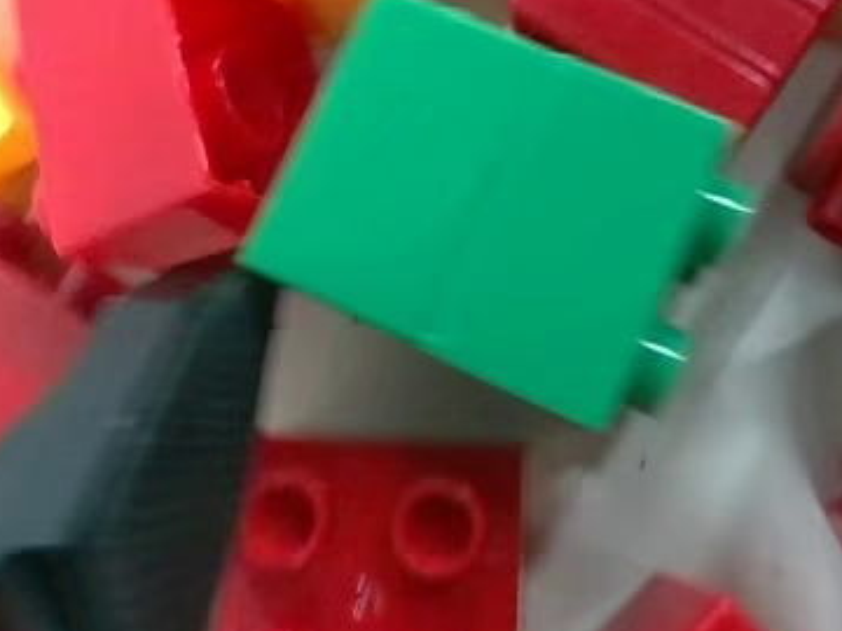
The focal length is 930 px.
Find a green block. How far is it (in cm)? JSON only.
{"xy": [489, 195], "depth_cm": 8.4}
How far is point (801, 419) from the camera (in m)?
0.106
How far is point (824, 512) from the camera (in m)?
0.103
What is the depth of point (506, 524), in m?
0.095
